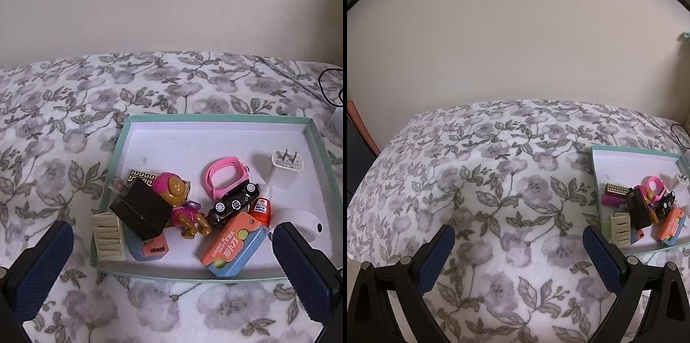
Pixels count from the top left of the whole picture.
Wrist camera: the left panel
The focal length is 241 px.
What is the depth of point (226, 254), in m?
0.22
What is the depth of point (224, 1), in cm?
46.6
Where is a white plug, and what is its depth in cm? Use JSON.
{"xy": [286, 162], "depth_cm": 26.3}
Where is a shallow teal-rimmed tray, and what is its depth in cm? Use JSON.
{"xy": [329, 186], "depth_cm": 26.5}
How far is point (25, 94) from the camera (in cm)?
51.4
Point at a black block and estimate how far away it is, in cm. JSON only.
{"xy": [140, 215], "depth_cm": 21.4}
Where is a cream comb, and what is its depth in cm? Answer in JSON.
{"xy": [109, 236], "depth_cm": 22.5}
